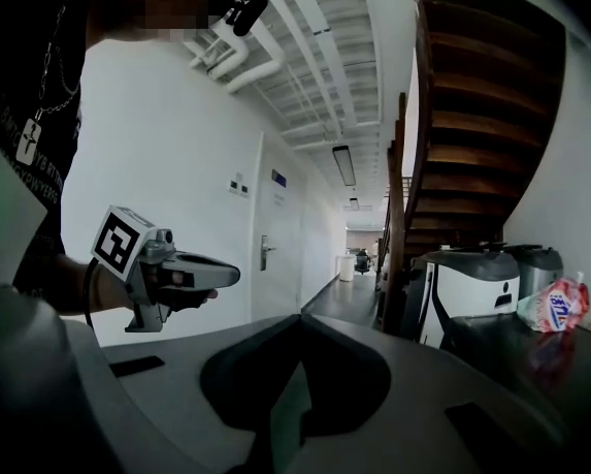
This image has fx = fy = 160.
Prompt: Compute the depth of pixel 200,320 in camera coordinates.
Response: About 85 centimeters

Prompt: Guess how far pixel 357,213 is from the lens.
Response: About 414 centimeters

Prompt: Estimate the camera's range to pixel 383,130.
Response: About 141 centimeters

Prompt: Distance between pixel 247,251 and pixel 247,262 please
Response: About 10 centimeters

